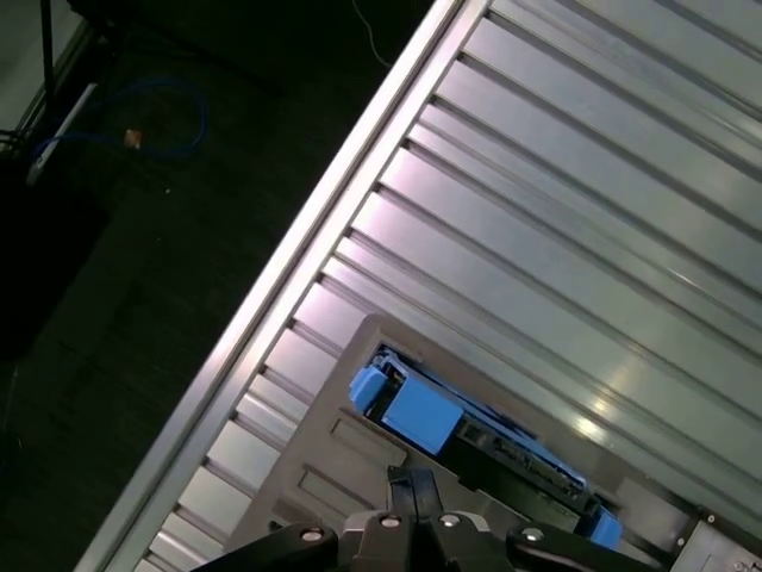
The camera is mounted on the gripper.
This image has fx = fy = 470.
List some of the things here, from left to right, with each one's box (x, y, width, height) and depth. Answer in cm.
small orange object: [124, 129, 19, 21]; 115.4 cm
blue black plastic device: [349, 347, 274, 201]; 19.0 cm

